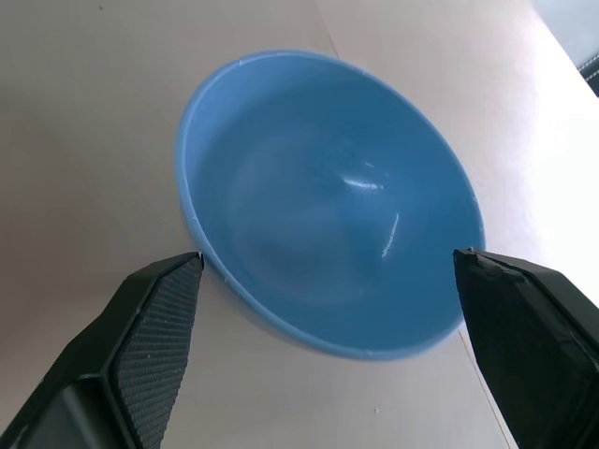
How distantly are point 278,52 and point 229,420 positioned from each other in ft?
0.499

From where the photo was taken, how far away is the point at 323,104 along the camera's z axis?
0.186 metres

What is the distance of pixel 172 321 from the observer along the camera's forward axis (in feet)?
0.261

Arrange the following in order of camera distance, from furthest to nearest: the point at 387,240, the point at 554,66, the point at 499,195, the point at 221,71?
the point at 554,66 > the point at 499,195 > the point at 387,240 > the point at 221,71

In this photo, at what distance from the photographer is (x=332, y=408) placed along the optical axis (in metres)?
0.165

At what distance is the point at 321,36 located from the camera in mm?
290

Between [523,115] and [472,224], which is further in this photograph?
[523,115]

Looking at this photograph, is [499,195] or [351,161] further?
[499,195]

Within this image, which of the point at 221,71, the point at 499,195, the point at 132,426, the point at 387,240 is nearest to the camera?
the point at 132,426

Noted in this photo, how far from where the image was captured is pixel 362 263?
183 millimetres

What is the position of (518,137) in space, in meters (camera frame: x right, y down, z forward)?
(0.219, -0.085, 0.359)

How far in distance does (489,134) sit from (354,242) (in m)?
0.231

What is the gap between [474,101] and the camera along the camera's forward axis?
1.160 ft

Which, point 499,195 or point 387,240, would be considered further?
point 499,195

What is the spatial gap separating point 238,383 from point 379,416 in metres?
0.071

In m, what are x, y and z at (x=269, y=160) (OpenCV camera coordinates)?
(-0.012, -0.030, 0.173)

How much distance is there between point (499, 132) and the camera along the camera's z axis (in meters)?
0.347

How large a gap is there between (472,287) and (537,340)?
2.5 centimetres

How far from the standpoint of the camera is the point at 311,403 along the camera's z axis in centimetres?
16.1

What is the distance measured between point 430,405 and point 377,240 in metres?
0.087

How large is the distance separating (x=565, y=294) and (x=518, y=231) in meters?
0.260

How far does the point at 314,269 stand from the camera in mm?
167

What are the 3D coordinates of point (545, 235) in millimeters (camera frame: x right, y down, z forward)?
(211, 9, 308)
